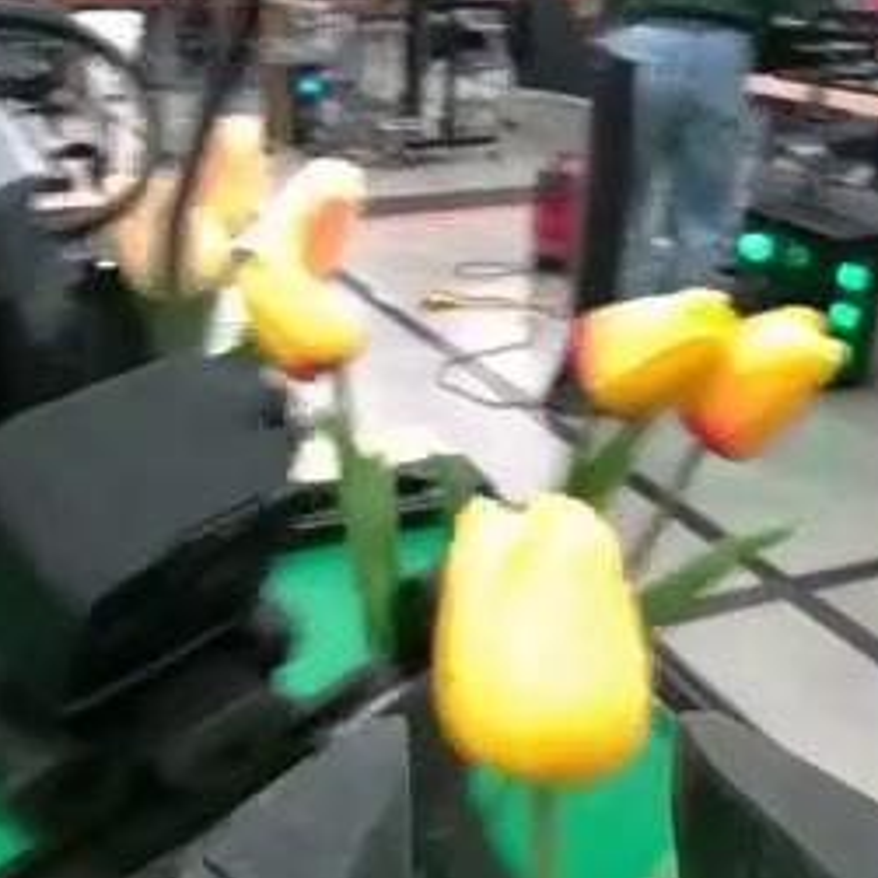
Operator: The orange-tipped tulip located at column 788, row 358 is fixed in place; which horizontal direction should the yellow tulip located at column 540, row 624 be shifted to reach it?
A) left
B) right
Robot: B) right
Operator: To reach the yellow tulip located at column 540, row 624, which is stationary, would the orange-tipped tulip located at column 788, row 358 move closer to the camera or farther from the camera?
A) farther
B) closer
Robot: B) closer
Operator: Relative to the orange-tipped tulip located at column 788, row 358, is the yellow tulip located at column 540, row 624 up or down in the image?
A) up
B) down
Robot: B) down
